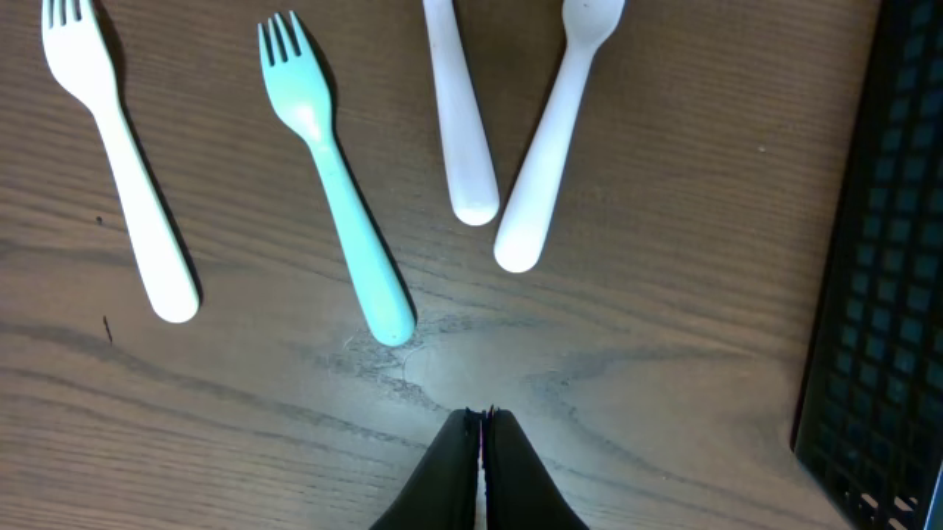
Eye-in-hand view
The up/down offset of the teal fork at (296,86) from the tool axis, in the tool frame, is 2.0 inches up.
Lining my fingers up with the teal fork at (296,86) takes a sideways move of 3.0 inches to the left.
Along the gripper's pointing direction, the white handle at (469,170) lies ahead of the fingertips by 5.6 inches.
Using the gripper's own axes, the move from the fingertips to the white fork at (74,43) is 6.8 inches to the left, 2.7 inches up and 6.1 inches forward.
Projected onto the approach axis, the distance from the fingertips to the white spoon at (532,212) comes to 5.5 inches.
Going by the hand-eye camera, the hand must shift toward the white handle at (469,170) up.
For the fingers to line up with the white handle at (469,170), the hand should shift 0.1 inches to the left.
